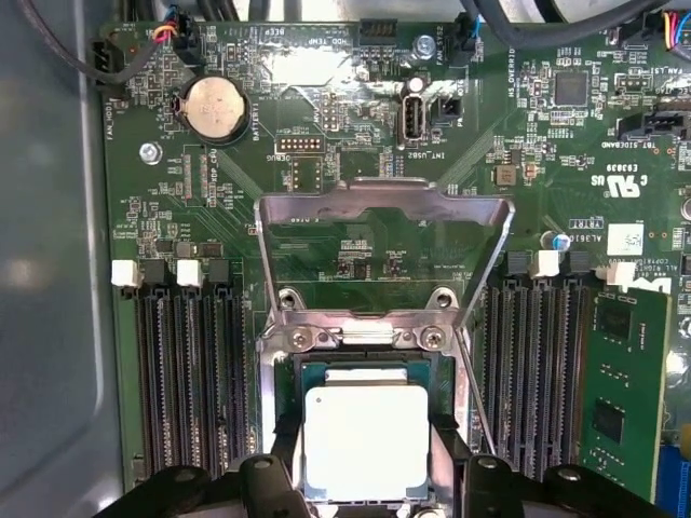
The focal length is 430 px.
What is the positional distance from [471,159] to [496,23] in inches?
1.68

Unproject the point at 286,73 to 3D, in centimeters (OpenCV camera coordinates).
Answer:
(-1.9, -6.5, 14.6)

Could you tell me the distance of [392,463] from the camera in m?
0.151

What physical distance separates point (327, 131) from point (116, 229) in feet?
0.269

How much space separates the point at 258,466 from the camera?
4.19 inches

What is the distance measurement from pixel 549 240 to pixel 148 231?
5.61 inches

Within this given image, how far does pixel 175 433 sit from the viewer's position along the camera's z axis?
155mm

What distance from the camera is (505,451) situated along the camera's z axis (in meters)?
0.158

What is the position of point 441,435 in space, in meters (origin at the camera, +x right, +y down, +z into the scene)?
(0.032, 0.055, 0.138)

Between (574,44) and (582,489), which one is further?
(574,44)

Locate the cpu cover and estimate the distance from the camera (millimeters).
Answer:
(378, 202), 144 millimeters

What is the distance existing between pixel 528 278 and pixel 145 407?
14.2cm

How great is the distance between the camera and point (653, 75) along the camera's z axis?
149 millimetres

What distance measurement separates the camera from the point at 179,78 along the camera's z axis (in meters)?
0.146

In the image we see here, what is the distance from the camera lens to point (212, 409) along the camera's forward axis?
6.07 inches

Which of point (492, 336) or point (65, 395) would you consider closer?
point (65, 395)

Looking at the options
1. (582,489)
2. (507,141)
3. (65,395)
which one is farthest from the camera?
(507,141)

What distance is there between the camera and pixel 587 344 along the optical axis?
0.149 m
